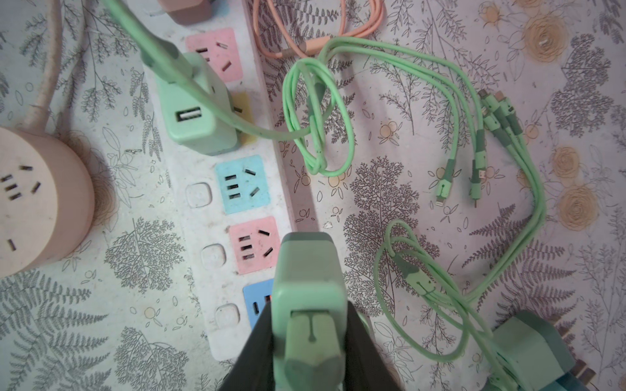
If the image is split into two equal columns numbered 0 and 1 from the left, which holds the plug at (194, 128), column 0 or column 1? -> column 0
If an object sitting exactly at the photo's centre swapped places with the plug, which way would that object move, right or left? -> left
